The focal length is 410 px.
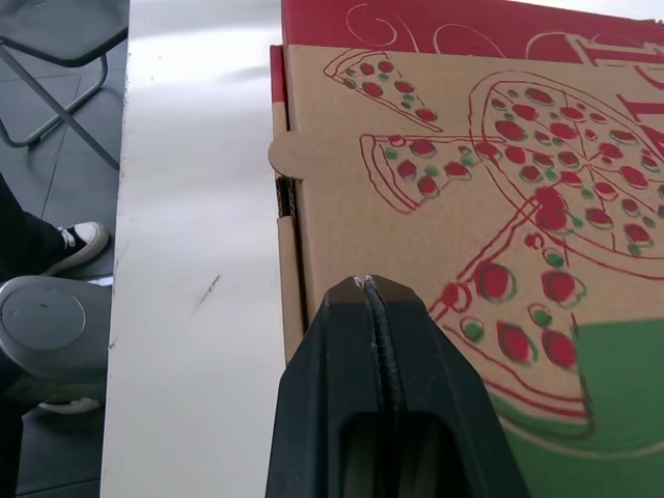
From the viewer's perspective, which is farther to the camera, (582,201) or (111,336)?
(111,336)

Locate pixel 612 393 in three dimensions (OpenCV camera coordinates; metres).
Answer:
(0.068, 0.035, 0.098)

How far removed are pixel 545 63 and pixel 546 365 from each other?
0.423ft

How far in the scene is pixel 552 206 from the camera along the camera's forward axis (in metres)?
0.125

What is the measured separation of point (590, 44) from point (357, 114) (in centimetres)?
12.4

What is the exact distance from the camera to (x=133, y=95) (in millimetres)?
271

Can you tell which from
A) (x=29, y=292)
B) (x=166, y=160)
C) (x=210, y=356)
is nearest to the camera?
(x=210, y=356)

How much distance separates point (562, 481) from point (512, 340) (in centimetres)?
3.2

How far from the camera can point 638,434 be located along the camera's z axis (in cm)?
9.4

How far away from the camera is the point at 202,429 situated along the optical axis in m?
0.155

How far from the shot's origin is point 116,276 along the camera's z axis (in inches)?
7.61

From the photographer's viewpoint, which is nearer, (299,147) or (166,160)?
(299,147)

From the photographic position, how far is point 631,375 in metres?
0.101

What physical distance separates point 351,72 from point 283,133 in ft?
0.130

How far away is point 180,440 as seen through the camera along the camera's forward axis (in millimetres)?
153

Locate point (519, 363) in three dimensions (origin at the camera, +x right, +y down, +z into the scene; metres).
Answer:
(0.046, 0.028, 0.099)

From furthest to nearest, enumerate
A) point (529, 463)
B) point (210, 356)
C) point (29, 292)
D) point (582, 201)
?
1. point (29, 292)
2. point (210, 356)
3. point (582, 201)
4. point (529, 463)

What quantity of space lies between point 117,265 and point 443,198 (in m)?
0.158

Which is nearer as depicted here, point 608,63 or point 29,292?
point 608,63

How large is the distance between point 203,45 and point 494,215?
0.274 m

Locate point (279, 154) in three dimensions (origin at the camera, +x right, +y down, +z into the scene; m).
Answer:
(-0.017, -0.030, 0.127)

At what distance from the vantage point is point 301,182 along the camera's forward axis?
123 millimetres

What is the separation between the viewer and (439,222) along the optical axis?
0.119 meters
